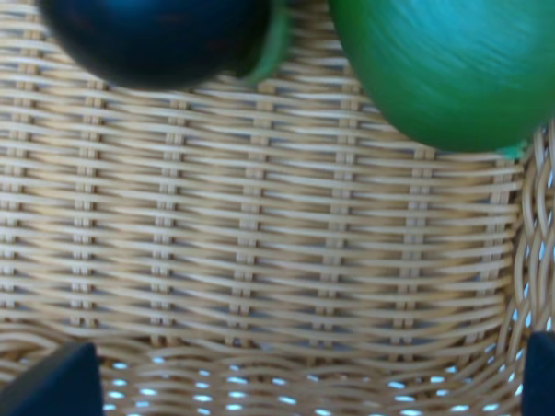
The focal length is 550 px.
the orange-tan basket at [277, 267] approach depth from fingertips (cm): 7
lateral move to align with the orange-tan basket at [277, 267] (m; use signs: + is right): -0.01
